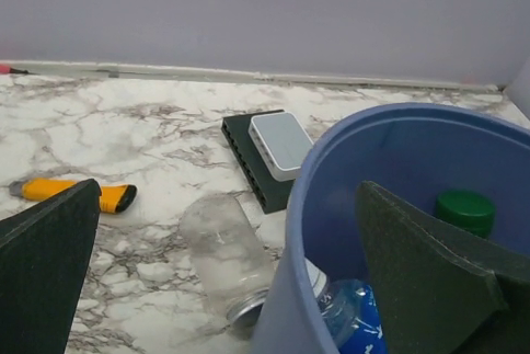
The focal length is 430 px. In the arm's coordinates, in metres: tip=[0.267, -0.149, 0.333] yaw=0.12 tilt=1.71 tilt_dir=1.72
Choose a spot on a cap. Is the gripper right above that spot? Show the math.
Cap: pixel (465, 208)
Going straight down, the gripper lands: below the image
Offset right in the image ≈ 0.191 m
Offset up in the image ≈ 0.100 m
Image right, in the arm's axes = (cos(yaw), sin(yaw)) = (cos(0.12), sin(0.12)) = (0.993, 0.120)
Image up, in the arm's axes = (-sin(yaw), cos(yaw)) = (-0.120, 0.993)
Move = offset right · image right + offset up · image up = 0.191 · (0.993, 0.120) + 0.100 · (-0.120, 0.993) = (0.178, 0.122) m
New position = tip + move = (0.267, -0.149) + (0.178, 0.122) = (0.445, -0.027) m
Length of the move = √(0.178² + 0.122²) = 0.216 m
Lined up (within 0.02 m)? 0.216 ≥ 0.02, so no
